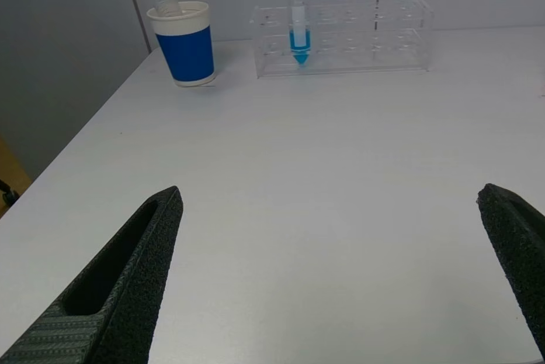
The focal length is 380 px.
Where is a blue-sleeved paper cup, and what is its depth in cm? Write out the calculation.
Position in the image: (183, 31)
Edge pixels: (161, 50), (211, 38)
Size in pixels = sqrt((211 - 161)^2 + (50 - 38)^2) = 51 px
True size: about 6.5 cm
Distance = focal length * true size / size in pixels = 380 * 6.5 / 51 = 48.4 cm
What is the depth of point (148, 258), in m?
0.095
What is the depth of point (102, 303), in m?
0.083
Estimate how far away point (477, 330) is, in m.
0.227
